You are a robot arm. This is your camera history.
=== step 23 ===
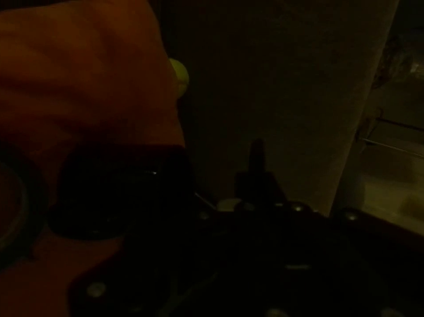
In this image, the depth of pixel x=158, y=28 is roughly 14 inches.
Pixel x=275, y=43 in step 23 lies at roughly 17 inches from the camera.
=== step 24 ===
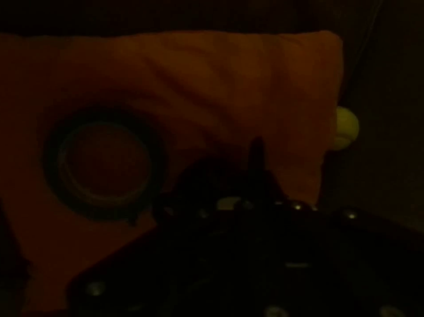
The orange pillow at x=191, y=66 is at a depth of 12 inches.
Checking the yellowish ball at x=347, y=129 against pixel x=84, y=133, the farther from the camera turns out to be the yellowish ball at x=347, y=129.
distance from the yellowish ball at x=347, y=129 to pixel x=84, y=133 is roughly 13 inches
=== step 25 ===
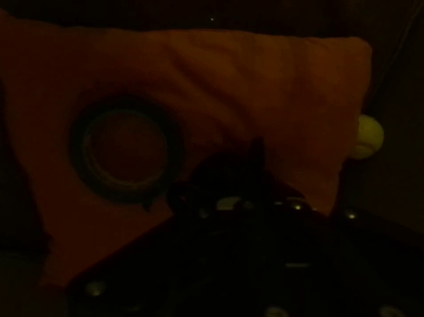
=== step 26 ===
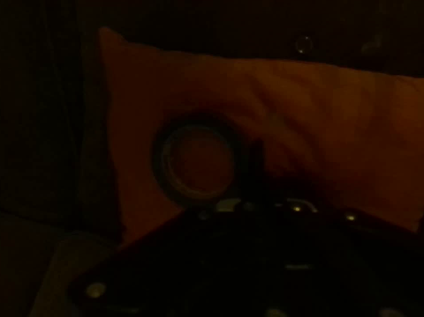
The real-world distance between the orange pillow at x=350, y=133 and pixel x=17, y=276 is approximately 23 inches.
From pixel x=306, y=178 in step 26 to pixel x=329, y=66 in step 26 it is 5 inches.
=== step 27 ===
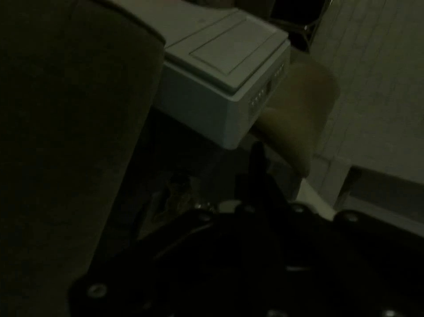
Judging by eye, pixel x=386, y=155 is 72 inches from the camera.
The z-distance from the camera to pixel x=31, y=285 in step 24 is 16 inches.
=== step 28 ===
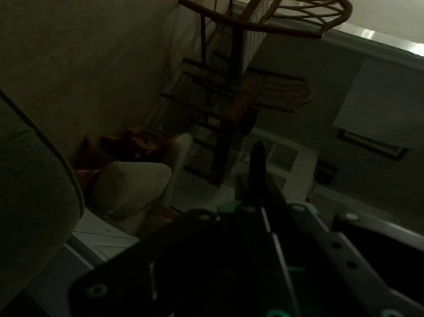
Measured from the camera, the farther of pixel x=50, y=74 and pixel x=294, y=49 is pixel x=294, y=49.
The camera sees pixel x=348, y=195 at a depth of 126 inches.
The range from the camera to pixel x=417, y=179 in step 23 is 64 inches.
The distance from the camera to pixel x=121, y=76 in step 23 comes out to 12 inches.
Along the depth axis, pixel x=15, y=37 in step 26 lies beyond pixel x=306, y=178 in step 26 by 5 inches.
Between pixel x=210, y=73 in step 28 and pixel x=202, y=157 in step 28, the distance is 28 inches.
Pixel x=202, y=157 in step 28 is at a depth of 109 inches.
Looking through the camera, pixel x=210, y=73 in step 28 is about 99 inches away.
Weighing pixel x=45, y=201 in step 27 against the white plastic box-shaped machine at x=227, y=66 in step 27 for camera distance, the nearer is pixel x=45, y=201 in step 27.
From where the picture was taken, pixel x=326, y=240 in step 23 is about 4 inches away.
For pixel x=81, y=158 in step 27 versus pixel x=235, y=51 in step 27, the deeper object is pixel x=235, y=51 in step 27.
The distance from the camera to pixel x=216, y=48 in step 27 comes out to 29 inches.
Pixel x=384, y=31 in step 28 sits 119 inches from the camera.
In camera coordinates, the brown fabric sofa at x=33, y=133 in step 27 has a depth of 15 inches.
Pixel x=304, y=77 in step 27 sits 60 inches from the camera.
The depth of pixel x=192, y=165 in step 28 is 106 inches.
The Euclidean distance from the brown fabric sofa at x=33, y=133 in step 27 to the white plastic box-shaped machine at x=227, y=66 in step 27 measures 16 inches.
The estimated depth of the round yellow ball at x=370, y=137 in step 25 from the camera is 17 inches.
